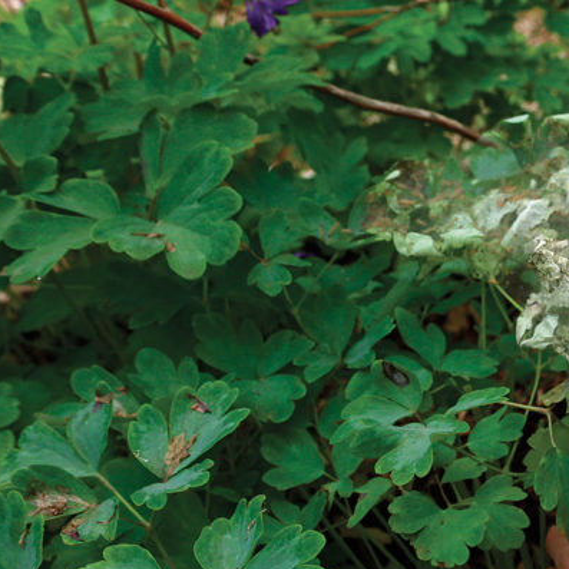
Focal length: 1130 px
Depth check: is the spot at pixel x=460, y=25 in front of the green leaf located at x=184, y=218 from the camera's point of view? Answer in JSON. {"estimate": false}
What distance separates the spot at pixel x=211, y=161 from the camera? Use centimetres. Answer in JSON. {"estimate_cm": 73.7}
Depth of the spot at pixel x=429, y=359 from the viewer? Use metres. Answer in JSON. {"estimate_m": 0.727}
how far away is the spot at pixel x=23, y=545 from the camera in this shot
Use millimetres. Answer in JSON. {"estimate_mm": 623}
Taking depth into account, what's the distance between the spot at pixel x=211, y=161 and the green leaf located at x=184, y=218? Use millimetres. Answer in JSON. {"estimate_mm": 42}
